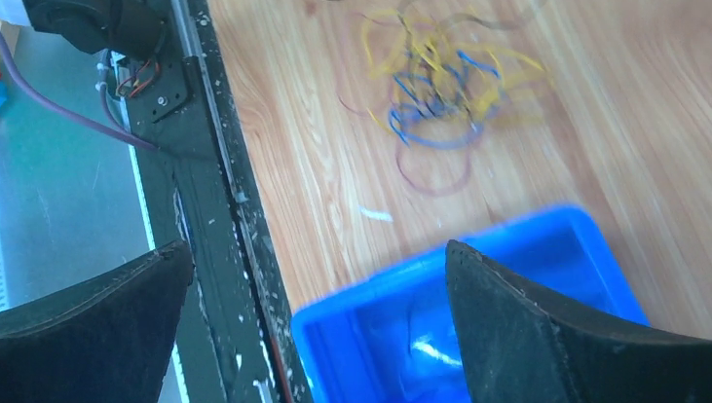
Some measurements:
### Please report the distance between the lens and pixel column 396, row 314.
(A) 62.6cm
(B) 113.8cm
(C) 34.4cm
(C) 34.4cm

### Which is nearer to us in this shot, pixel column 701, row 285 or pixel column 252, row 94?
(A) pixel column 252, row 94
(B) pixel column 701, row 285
(B) pixel column 701, row 285

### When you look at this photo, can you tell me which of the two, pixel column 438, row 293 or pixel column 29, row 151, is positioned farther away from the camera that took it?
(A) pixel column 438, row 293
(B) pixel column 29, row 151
(B) pixel column 29, row 151

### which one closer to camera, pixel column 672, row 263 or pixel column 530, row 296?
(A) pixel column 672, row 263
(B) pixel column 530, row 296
(B) pixel column 530, row 296

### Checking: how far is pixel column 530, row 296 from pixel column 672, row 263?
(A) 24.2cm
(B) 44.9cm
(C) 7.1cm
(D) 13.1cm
(A) 24.2cm

